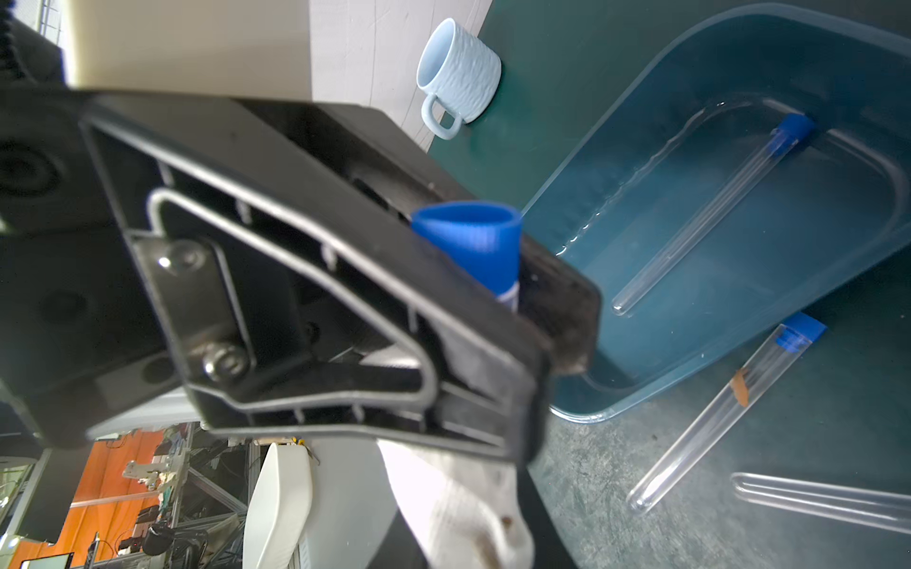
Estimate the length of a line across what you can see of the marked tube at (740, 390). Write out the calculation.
Actual size ≈ 16.0 cm
Endpoints: (628, 505), (812, 318)
Size in pixels = √((812 − 628)² + (505 − 318)²) = 262 px
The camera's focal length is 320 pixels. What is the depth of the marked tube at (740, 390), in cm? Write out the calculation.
Depth = focal length × actual size ÷ size in pixels = 320 × 16.0 ÷ 262 = 19.5 cm
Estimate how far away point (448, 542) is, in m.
0.063
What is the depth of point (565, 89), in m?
0.365
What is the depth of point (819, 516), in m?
0.165
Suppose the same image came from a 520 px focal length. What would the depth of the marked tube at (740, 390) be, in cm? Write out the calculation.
Depth = focal length × actual size ÷ size in pixels = 520 × 16.0 ÷ 262 = 31.8 cm
